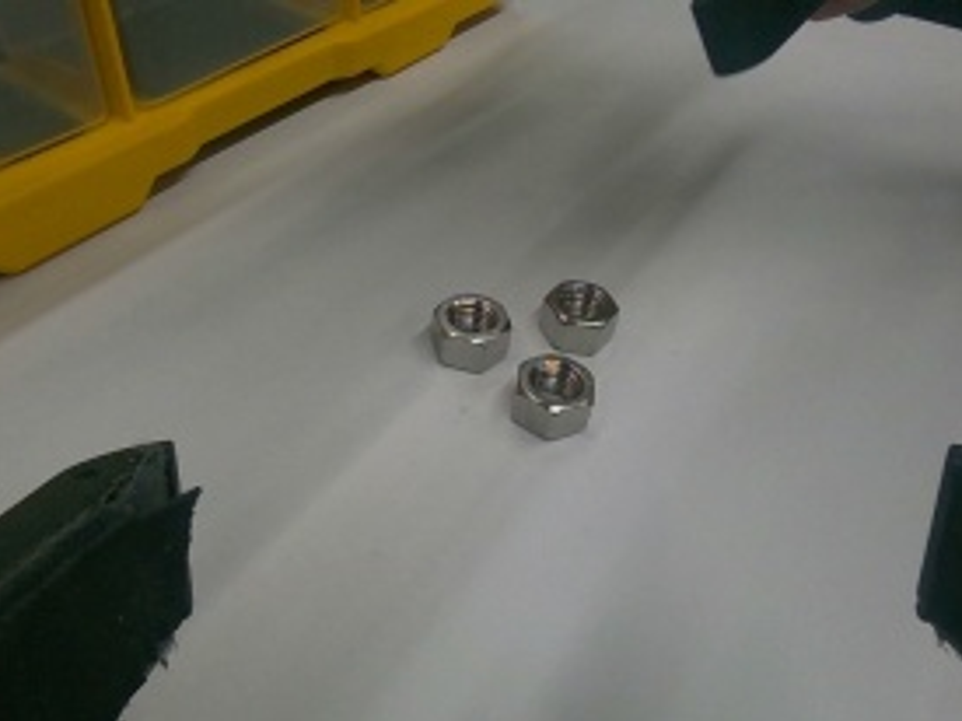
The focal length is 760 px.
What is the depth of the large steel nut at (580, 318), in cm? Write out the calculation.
Actual size ≈ 2.2 cm
Opposite edges: (547, 305), (615, 332)
Size in pixels = sqrt((615 - 547)^2 + (332 - 305)^2) = 73 px
Depth = focal length * actual size / size in pixels = 760 * 2.2 / 73 = 22.9 cm
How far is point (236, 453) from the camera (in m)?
0.19
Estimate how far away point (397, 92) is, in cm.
33.1
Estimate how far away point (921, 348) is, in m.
0.24
